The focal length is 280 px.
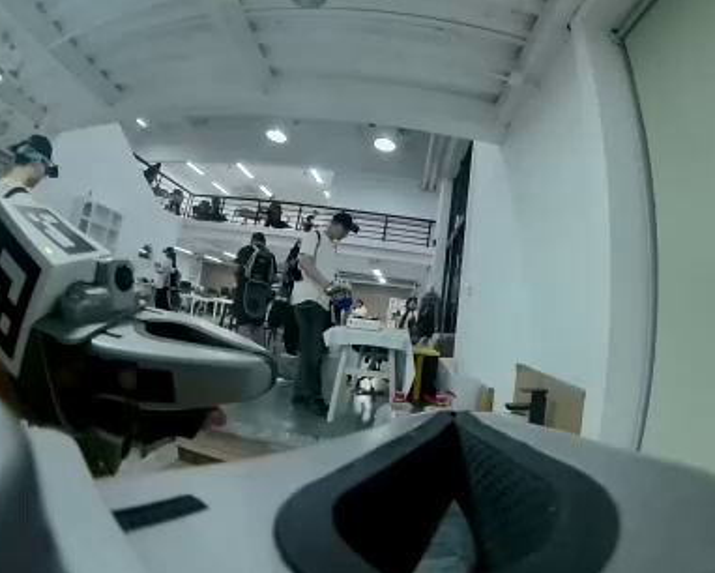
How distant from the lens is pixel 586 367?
0.69 m

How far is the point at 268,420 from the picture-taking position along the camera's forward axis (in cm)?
217.1

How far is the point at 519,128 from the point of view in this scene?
155.0 centimetres

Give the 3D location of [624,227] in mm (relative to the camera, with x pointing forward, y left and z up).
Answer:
(601, -813, 187)

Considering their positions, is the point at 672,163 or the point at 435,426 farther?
the point at 672,163

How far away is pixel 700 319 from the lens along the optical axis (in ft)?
1.22

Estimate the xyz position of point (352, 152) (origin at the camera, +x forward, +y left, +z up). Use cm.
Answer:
(600.2, 22.0, 292.2)

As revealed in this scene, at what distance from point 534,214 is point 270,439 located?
2.19 m

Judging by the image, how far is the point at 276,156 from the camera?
20.473 ft

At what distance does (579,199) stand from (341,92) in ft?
6.34

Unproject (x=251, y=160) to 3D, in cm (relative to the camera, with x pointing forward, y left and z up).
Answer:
(641.6, 255.9, 282.5)

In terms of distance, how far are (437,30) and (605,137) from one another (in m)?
1.34

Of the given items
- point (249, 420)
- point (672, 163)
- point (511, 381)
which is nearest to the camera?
point (672, 163)

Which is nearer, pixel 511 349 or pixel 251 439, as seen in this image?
pixel 511 349

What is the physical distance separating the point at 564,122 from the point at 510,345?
1223 mm

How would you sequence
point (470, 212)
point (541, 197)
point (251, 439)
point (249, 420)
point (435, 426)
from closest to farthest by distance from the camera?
point (435, 426) < point (541, 197) < point (251, 439) < point (249, 420) < point (470, 212)

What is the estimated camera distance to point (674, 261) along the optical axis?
0.47 m

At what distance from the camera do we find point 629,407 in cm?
54.6

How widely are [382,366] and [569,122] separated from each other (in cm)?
201.4

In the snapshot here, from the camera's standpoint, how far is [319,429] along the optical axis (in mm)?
2073

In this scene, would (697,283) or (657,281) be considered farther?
(657,281)

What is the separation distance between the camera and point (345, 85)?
1985mm

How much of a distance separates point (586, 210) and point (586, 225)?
60 mm
